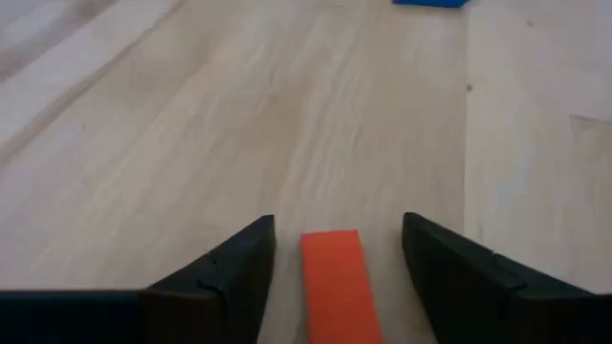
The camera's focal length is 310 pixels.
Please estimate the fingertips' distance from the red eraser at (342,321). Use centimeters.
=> 3.3
